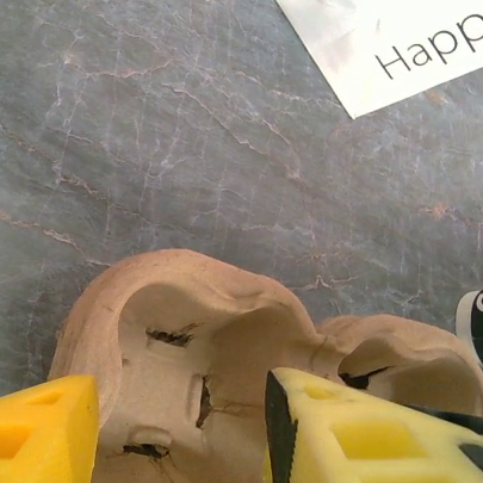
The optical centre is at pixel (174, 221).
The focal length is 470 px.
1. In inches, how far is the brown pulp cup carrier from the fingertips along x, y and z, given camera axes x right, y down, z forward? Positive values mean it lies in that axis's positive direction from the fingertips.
(0.0, 0.5, 4.2)
